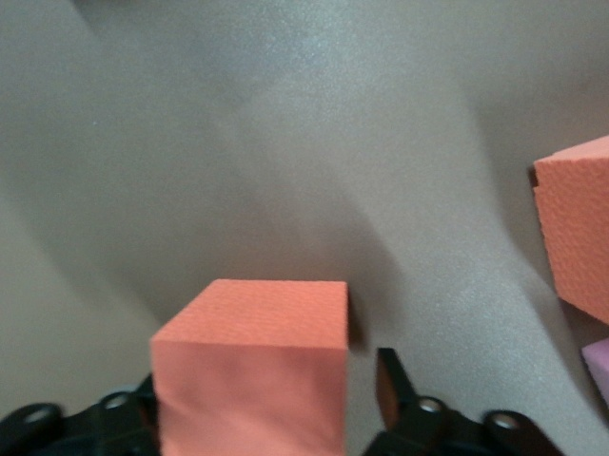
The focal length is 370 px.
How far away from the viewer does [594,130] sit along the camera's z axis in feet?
0.47

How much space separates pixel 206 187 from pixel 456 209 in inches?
4.21

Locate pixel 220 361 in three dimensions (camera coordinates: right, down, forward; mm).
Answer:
(-26, 38, 109)

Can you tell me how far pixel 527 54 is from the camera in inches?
5.54

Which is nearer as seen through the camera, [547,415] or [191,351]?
[191,351]

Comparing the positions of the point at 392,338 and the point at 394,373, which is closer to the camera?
the point at 394,373

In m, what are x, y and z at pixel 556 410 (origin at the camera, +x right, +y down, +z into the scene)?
(0.111, 0.080, 0.163)

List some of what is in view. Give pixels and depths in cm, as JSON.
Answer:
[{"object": "orange cube", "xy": [250, 367], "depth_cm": 10.8}]

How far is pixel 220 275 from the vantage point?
0.17 metres

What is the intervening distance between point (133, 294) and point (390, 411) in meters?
0.13

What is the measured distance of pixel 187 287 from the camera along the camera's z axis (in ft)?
0.56

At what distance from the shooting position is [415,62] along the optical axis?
5.72 inches

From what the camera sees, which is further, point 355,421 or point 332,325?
point 355,421

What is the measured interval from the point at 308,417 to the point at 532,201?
0.396ft

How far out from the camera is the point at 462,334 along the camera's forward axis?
16.1 cm

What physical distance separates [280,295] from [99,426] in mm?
72

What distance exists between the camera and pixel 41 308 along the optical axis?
7.14 inches

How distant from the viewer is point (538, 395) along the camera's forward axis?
0.533ft
